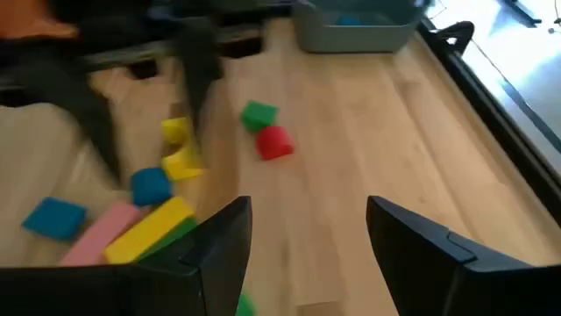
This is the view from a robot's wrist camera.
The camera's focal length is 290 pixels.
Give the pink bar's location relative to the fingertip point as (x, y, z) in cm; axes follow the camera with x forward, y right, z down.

(14.7, -15.9, 3.4)

